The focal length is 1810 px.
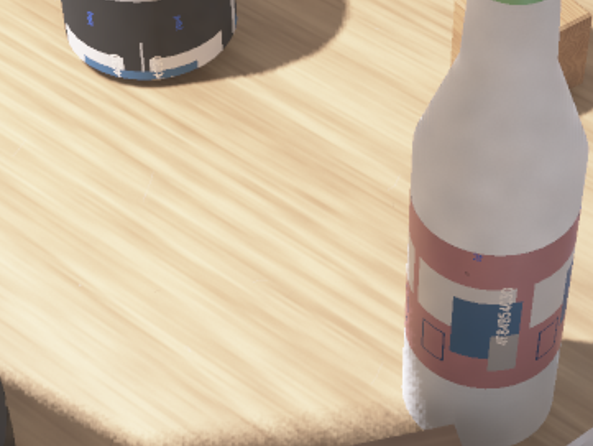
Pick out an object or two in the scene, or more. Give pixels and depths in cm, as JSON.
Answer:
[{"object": "bottle", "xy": [496, 195], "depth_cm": 60.0}]

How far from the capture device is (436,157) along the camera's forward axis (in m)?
0.607

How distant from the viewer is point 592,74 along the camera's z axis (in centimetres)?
84.5

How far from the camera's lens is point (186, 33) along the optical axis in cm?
82.6

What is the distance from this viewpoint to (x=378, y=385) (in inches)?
28.59

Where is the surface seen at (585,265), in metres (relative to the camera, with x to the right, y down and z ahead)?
(0.122, 0.018, 0.767)

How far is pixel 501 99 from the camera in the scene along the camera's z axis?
1.914 ft

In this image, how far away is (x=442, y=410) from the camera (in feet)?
2.272

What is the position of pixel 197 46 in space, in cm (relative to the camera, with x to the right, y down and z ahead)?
(-4.5, -8.1, 83.6)

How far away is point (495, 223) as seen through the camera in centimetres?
60.7

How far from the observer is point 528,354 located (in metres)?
0.665
